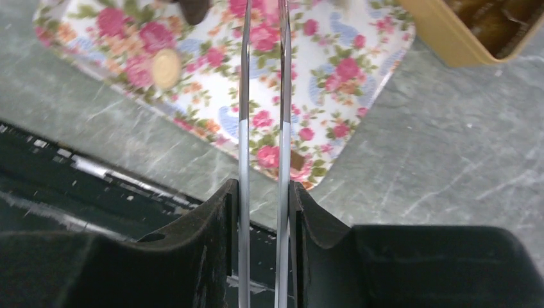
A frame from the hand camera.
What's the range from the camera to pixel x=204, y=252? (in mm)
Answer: Approximately 83 mm.
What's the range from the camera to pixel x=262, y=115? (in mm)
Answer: Approximately 288 mm.
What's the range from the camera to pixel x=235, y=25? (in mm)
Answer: Approximately 265 mm.
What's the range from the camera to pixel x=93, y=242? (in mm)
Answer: Approximately 39 mm.
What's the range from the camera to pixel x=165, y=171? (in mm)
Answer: Approximately 289 mm.
